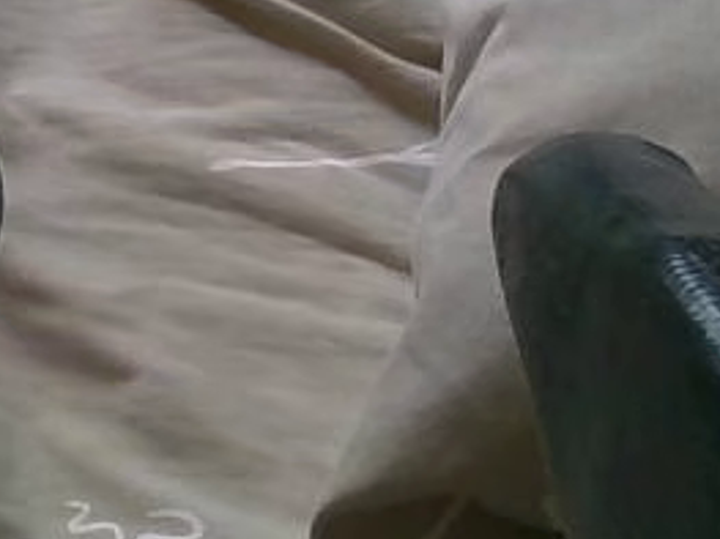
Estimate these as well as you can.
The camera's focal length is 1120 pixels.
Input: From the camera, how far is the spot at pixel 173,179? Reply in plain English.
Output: The depth of the spot at pixel 173,179 is 30.3 centimetres.
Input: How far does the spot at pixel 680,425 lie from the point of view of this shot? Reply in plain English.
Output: The spot at pixel 680,425 appears at a camera distance of 7.6 centimetres.
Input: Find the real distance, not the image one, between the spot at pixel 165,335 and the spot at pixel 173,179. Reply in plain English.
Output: The spot at pixel 173,179 lies at a distance from the spot at pixel 165,335 of about 4.9 centimetres.
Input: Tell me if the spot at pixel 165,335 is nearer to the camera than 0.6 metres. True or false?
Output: True
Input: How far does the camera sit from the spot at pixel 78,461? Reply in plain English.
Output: The spot at pixel 78,461 lies at roughly 25.6 centimetres from the camera.
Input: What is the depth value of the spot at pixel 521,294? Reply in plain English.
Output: The spot at pixel 521,294 has a depth from the camera of 10.7 centimetres.
